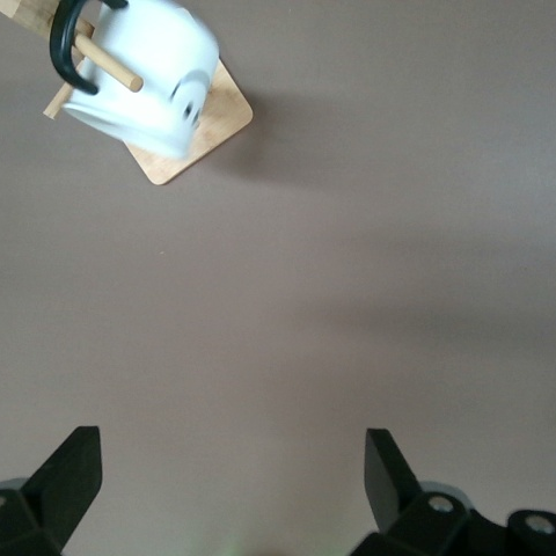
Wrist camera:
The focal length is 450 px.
Image vertical correction to aim the gripper at the cup: up
Image vertical correction to aim the gripper at the handle @ (x=66, y=17): up
sideways offset of the cup from fingertips: left 2.3 in
the handle @ (x=66, y=17) lateral offset relative to the gripper: left 4.1 in
